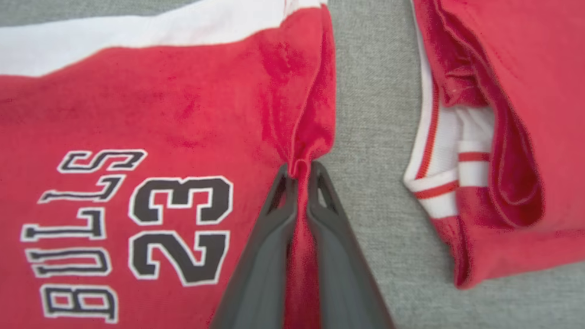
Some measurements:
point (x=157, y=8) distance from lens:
5.3 inches
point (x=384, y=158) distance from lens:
4.7 inches
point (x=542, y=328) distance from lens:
4.3 inches
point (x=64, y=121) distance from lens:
4.3 inches
